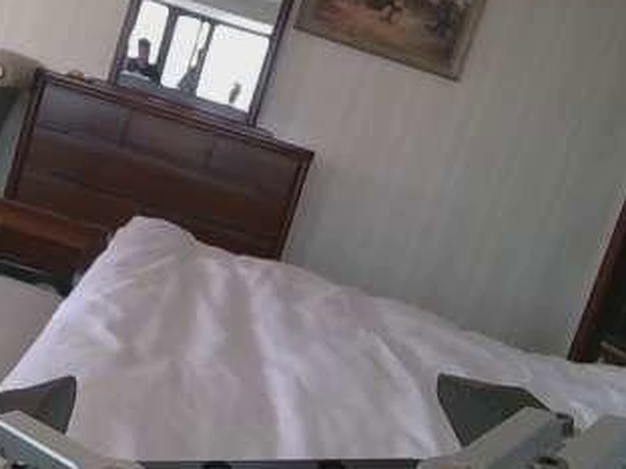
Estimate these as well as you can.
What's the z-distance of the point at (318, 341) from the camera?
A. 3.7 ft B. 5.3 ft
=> A
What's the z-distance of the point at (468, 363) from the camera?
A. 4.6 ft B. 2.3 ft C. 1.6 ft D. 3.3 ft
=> A
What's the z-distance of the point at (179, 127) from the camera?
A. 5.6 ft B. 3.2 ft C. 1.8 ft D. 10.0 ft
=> D
